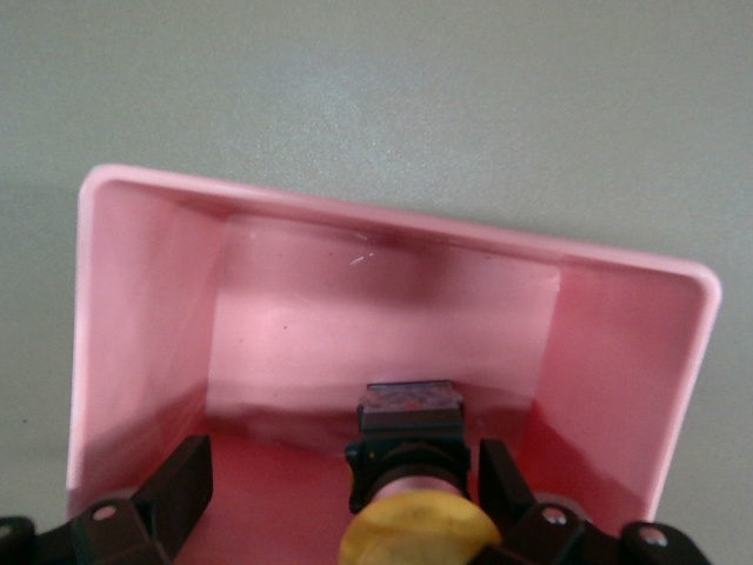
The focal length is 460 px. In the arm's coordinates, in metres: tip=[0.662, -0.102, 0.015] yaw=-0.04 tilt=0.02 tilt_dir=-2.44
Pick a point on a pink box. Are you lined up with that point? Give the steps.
Pink box: pixel (142, 354)
Spot straight below the gripper: (349, 450)
Error right in the picture ≈ -0.054 m
Error up in the picture ≈ 0.046 m
Picture right, in the arm's axes = (cos(yaw), sin(yaw)) = (cos(-0.04), sin(-0.04)) = (0.999, -0.040)
Picture up, in the arm's axes = (-sin(yaw), cos(yaw)) = (0.040, 0.999)
Move = error right × picture right + error up × picture up = -0.054 × (0.999, -0.040) + 0.046 × (0.040, 0.999) = (-0.052, 0.048) m
New position = tip + move = (0.662, -0.102) + (-0.052, 0.048) = (0.610, -0.054) m
Length of the move = √((-0.052)² + 0.048²) = 0.071 m
Lined up (within 0.02 m)? 0.071 ≥ 0.02, so no
